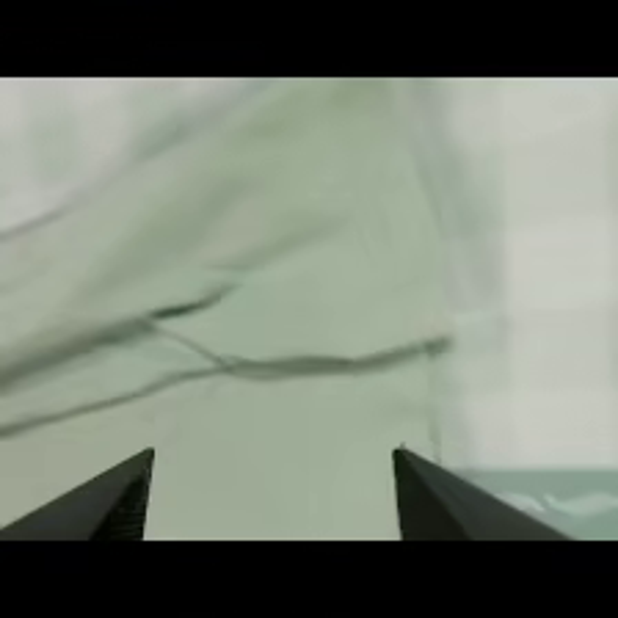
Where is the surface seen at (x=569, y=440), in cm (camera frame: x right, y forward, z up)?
(14.3, 30.1, -4.6)

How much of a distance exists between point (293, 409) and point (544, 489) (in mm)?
138

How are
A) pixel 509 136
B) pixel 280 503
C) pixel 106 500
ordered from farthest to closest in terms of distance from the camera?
pixel 280 503 > pixel 509 136 > pixel 106 500

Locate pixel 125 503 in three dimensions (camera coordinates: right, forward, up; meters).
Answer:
(-0.037, 0.165, -0.042)

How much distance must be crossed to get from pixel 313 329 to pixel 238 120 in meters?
0.12

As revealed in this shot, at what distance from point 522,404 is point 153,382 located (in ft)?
0.74

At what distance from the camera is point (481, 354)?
312mm

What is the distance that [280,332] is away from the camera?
36.1 centimetres

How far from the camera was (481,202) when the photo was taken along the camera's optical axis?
11.60 inches

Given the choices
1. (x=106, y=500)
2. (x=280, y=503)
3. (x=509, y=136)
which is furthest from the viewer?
(x=280, y=503)

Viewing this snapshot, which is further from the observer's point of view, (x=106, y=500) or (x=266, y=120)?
(x=266, y=120)

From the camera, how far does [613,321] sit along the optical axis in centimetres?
28.1

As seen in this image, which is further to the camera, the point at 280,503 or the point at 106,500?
the point at 280,503

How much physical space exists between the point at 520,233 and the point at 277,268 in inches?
5.03

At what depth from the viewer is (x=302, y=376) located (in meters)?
0.36

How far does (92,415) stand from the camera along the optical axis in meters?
0.45

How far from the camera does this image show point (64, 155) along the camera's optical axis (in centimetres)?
40.0

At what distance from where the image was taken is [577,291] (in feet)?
0.93

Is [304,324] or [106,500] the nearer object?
[106,500]

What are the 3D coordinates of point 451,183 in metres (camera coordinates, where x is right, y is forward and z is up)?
(0.086, 0.299, 0.076)

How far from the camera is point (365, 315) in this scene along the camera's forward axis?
13.18 inches

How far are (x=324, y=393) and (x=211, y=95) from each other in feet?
0.58

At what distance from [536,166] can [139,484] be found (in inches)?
8.67
